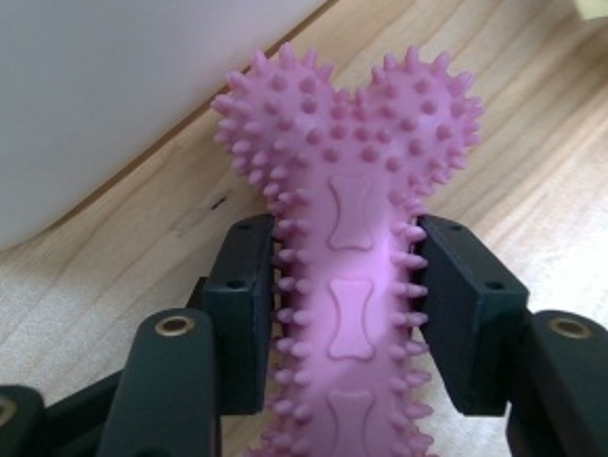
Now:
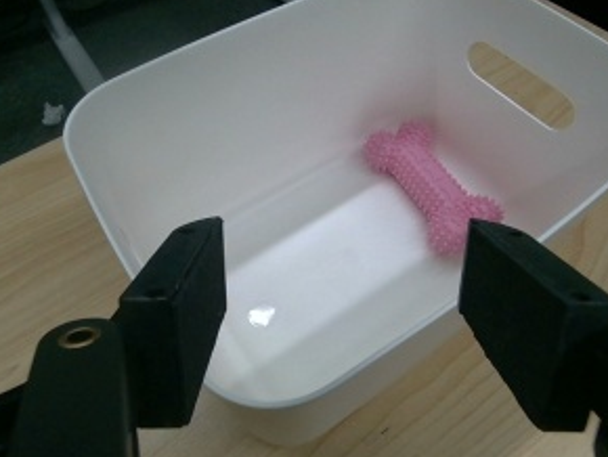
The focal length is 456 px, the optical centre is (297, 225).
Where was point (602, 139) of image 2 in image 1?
out of view
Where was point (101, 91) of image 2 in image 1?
out of view
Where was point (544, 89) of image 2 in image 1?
out of view
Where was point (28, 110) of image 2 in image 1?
out of view
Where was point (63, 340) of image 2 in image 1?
on the gripper
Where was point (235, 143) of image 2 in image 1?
out of view
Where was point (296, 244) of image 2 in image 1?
out of view
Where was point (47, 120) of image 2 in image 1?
out of view
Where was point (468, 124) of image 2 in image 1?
out of view
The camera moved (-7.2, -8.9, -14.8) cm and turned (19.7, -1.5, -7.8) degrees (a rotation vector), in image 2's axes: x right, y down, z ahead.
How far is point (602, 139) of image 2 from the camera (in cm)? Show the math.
In image 1: out of view, so can't triangulate
Estimated depth ≈ 25.5 cm
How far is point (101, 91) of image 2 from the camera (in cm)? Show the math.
In image 1: out of view, so can't triangulate
Estimated depth ≈ 21.5 cm
